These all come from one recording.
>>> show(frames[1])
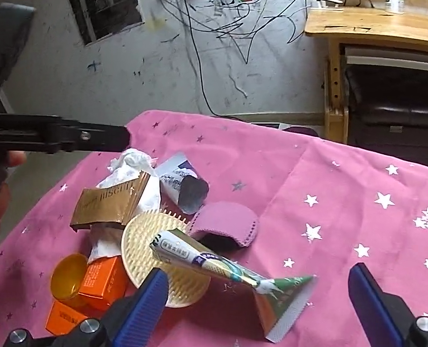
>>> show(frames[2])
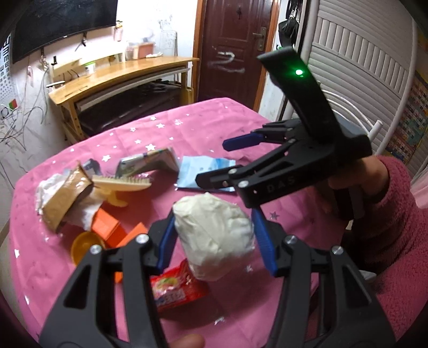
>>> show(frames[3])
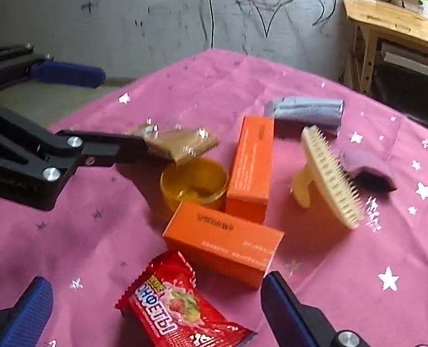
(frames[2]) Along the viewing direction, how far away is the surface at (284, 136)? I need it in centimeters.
It's roughly 17.9 cm from the lens.
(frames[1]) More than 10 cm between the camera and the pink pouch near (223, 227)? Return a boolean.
True
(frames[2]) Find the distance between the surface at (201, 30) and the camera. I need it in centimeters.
About 138.1 cm.
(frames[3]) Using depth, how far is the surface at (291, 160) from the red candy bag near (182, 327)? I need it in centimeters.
About 15.7 cm apart.
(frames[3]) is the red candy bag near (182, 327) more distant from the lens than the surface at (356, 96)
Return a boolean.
False
